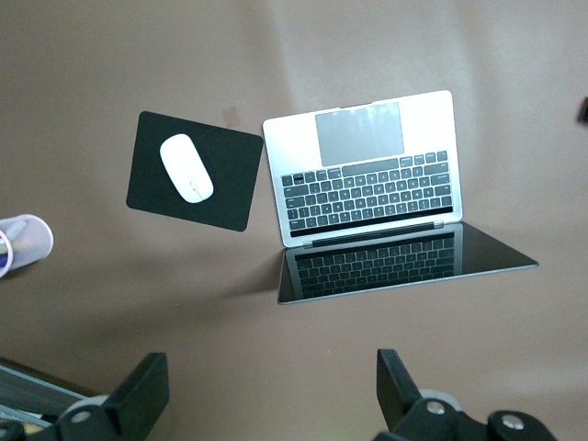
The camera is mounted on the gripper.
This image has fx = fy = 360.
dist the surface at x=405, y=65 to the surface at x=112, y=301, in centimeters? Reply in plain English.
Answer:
Straight-line distance, the surface at x=405, y=65 to the surface at x=112, y=301: 63.4 centimetres.
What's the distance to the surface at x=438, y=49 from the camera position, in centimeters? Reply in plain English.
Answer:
The estimated depth of the surface at x=438, y=49 from the camera is 55.5 centimetres.
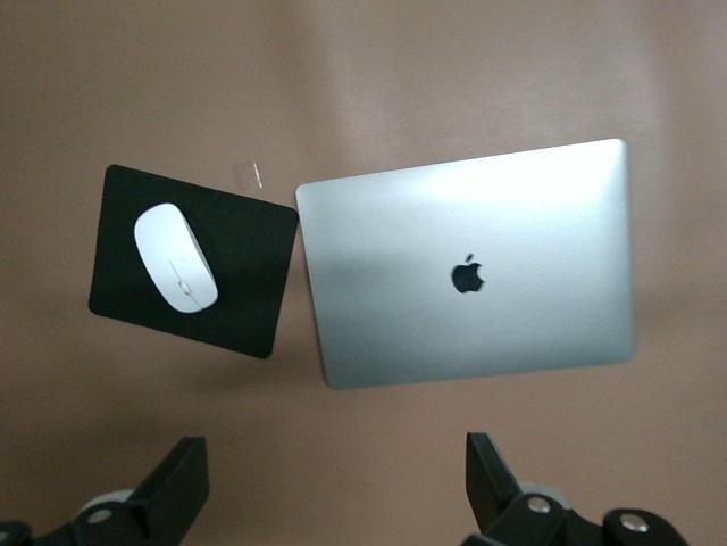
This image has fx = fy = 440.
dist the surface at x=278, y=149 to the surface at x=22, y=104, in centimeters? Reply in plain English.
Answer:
Straight-line distance, the surface at x=278, y=149 to the surface at x=22, y=104: 27.0 centimetres.
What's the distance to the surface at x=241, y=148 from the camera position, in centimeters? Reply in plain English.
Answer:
The estimated depth of the surface at x=241, y=148 from the camera is 43.0 centimetres.
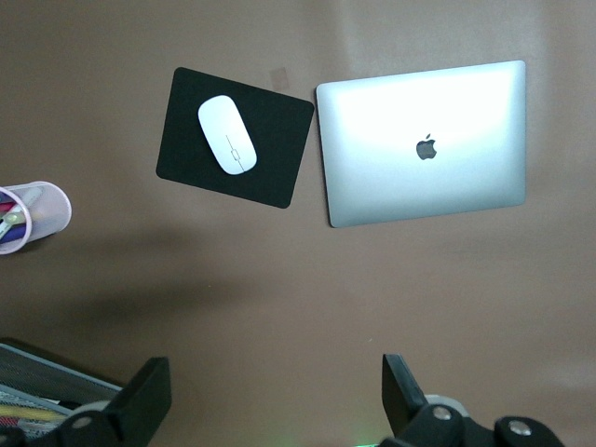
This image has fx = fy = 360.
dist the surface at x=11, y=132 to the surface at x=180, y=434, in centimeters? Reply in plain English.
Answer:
Straight-line distance, the surface at x=11, y=132 to the surface at x=180, y=434: 55.7 centimetres.
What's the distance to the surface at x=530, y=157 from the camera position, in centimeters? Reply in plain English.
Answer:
The estimated depth of the surface at x=530, y=157 from the camera is 54.5 centimetres.
